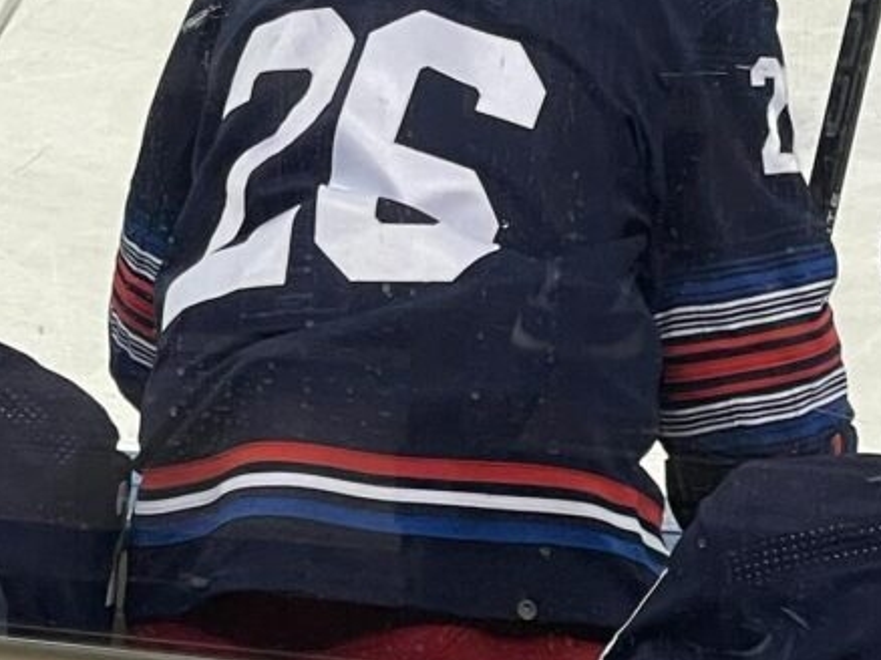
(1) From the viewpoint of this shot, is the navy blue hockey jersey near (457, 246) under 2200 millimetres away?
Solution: No.
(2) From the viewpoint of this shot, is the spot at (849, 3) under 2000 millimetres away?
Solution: No.
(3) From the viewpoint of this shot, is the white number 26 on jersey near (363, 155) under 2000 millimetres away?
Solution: No.
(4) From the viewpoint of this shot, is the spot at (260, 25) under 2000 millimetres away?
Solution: No.
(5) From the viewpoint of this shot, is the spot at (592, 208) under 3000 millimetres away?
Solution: No.
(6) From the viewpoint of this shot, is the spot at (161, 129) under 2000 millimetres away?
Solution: No.
